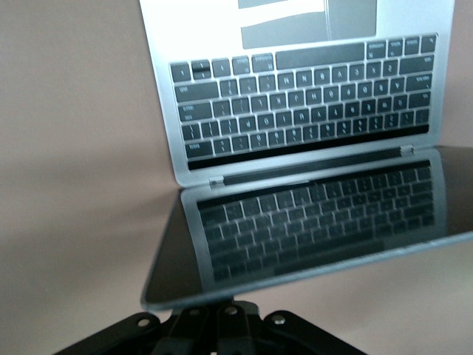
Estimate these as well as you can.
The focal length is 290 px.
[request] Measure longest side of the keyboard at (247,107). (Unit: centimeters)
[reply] ~27.0 cm
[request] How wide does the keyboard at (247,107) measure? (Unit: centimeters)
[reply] ~10.0 cm
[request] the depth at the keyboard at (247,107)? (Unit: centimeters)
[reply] ~28.2 cm
